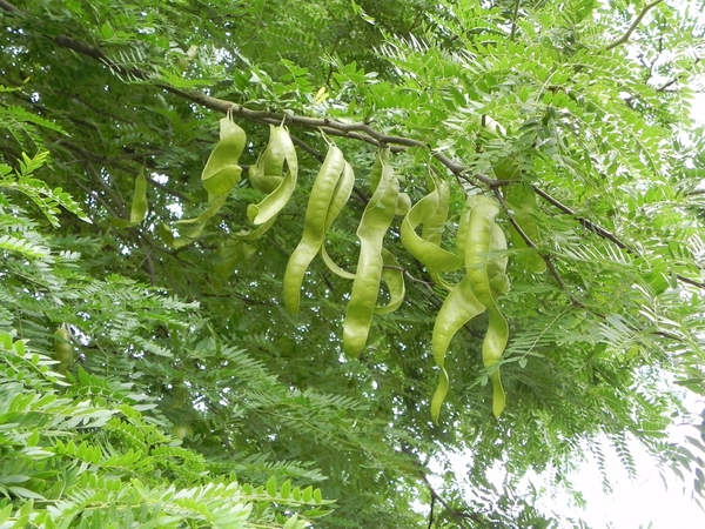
Q: Give me the range from the camera to the green seed pod at (369, 258). Use m. Digits only.
A: 1.31
Q: How far is it from the hanging pod at (476, 296) over to the green seed pod at (369, 258)? Use m. Digits only.
A: 0.12
Q: Estimate how far from the lens the curved seed pod at (484, 286) is. Use m. Digits only.
A: 1.25
Q: camera to point (593, 95) distance pls
Use m. Digits only.
A: 1.22
Q: Range to the hanging pod at (476, 296)? Use m. Digits only.
A: 1.27
